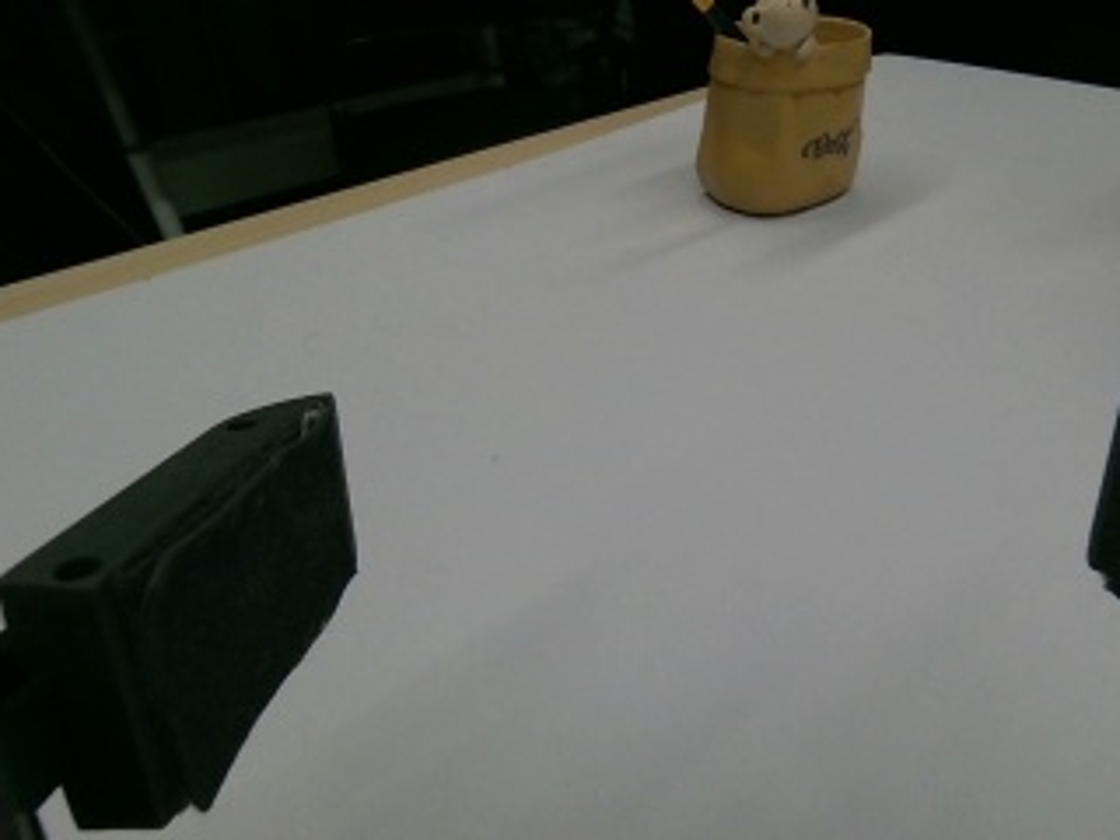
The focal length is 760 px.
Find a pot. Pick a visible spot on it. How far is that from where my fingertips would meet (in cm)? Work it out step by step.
Where the fingertips would meet: pixel (736, 434), depth: about 11.2 cm
Pot: pixel (782, 113), depth: about 34.8 cm
Ahead = object depth - fingertip depth = 34.8 - 11.2 = 23.6 cm
Right of the fingertips: about 4.2 cm
Down from the fingertips: about -14.3 cm
Distance = sqrt(ahead^2 + right^2 + down^2) = sqrt(23.6^2 + 4.2^2 + (-14.3)^2) = 27.9 cm
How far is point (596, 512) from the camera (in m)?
0.217
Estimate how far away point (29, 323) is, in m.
0.316
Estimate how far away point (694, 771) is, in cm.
15.5
